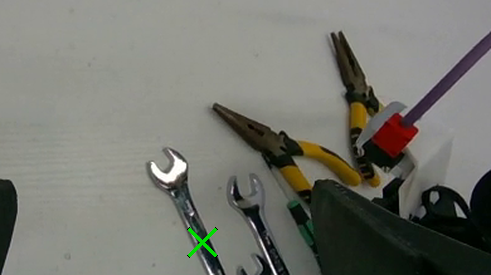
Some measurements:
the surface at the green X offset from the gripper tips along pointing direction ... 0.095 metres
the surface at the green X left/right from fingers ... Right by 0.022 metres
